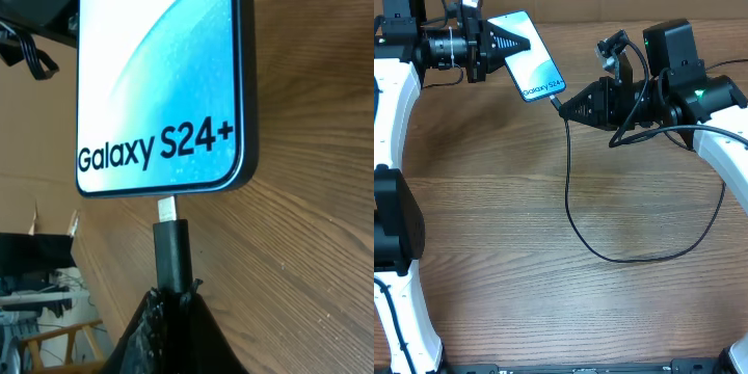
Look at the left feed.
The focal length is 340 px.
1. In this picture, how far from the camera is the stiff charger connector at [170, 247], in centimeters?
Close to 9.2 centimeters.
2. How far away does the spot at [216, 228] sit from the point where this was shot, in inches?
That's 17.8 inches.
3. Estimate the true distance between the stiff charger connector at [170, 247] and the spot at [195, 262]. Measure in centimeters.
Somewhere around 39.8 centimeters.
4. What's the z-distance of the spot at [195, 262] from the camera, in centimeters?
Roughly 47.9 centimeters.
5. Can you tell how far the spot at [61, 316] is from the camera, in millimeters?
2952 millimeters or so.
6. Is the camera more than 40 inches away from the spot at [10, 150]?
no
